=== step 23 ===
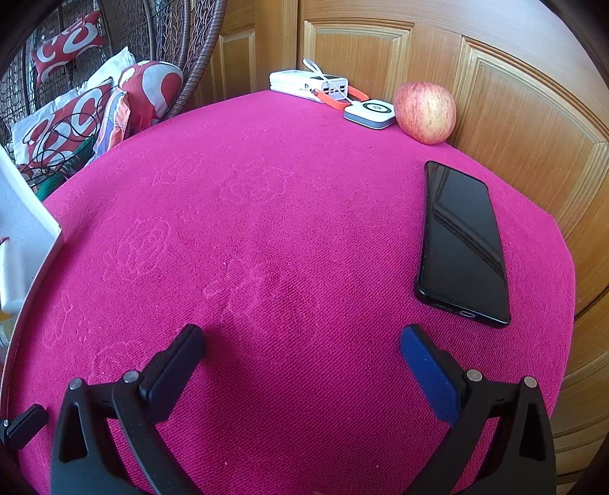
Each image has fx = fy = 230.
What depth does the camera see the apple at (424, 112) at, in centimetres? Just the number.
20.2
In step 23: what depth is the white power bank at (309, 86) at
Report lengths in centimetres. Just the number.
31.6
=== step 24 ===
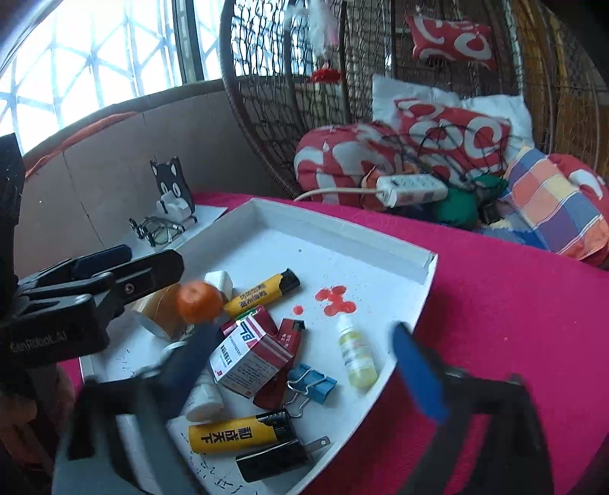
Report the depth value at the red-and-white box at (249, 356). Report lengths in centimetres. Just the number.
14.0
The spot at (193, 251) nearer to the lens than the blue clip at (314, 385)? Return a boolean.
false
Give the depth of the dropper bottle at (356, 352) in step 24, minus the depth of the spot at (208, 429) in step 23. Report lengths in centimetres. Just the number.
7.9
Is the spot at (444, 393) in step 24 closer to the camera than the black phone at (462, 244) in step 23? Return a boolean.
true
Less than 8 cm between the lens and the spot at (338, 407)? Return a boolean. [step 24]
false
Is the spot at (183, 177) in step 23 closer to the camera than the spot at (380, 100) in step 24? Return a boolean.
true
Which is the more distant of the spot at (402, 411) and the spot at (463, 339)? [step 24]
spot at (463, 339)
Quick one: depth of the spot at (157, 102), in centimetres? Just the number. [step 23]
28.0
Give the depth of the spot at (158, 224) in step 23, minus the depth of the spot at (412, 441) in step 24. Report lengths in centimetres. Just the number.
5.3
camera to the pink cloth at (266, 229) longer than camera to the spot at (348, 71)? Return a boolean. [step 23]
false
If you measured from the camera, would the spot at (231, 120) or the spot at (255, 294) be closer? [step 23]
spot at (255, 294)
